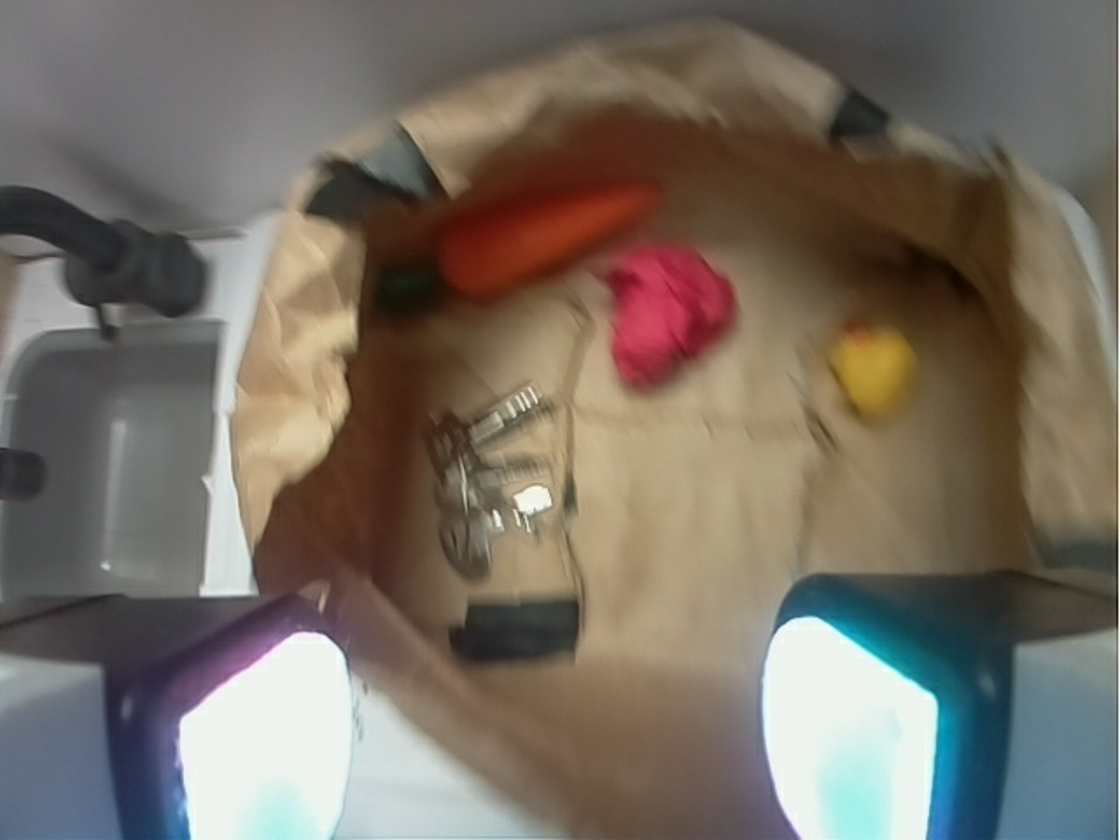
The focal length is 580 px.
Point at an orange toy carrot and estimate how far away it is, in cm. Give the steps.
Pixel: (508, 244)
Edges: (441, 269), (657, 188)
Span in pixels = √((657 − 441)² + (269 − 188)²) = 231 px
Actual span ≈ 9.6 cm
Depth = focal length × actual span ÷ span in pixels = 580 × 9.6 ÷ 231 = 24.1 cm
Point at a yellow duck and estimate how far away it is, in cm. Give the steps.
Pixel: (872, 359)
Edges: (855, 328), (898, 406)
Span in pixels = √((898 − 855)² + (406 − 328)²) = 89 px
Actual span ≈ 3.6 cm
Depth = focal length × actual span ÷ span in pixels = 580 × 3.6 ÷ 89 = 23.5 cm
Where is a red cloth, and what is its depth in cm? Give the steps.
Pixel: (674, 305)
Edges: (612, 339), (712, 268)
Span in pixels = √((712 − 612)² + (339 − 268)²) = 123 px
Actual span ≈ 4.9 cm
Depth = focal length × actual span ÷ span in pixels = 580 × 4.9 ÷ 123 = 23.1 cm
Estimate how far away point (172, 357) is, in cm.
31.7
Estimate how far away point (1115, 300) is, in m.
0.23
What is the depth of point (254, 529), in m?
0.13
